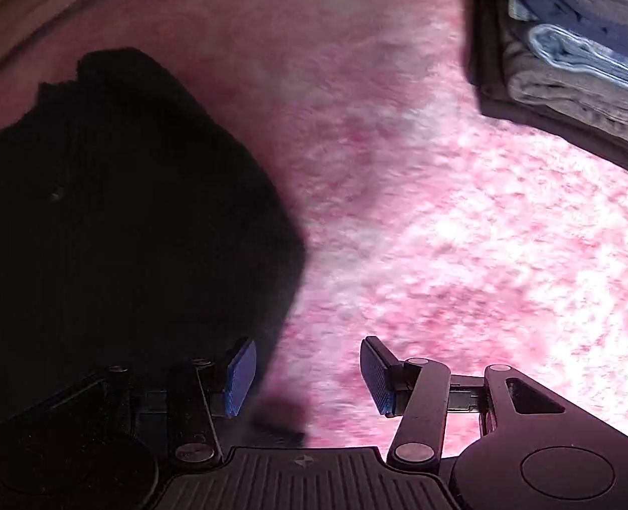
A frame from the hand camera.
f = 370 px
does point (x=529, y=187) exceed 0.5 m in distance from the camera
no
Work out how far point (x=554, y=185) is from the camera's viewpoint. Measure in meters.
0.232 m
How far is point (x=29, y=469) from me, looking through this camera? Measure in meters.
0.042 m
